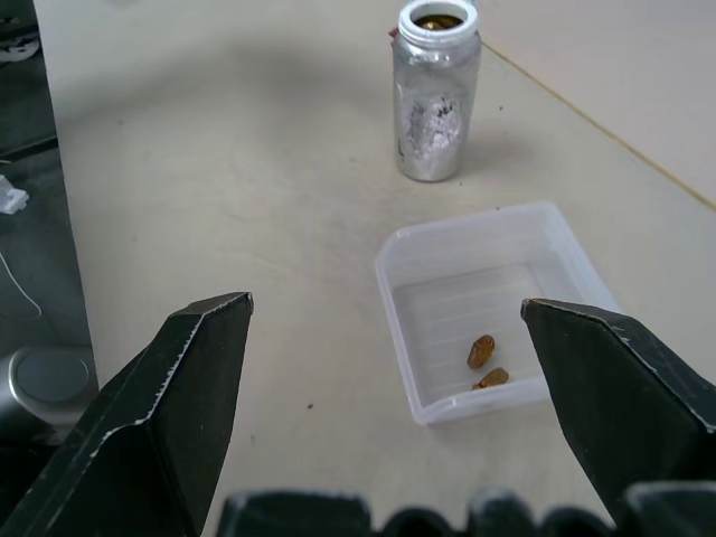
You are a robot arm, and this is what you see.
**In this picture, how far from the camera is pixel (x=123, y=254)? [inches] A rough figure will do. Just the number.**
12

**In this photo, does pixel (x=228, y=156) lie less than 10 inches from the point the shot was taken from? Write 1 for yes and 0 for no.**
0

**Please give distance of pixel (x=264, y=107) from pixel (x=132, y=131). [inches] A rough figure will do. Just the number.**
5

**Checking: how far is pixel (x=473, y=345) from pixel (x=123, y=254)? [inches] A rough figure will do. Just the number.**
9

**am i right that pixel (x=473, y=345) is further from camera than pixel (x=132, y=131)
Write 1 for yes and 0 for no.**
0

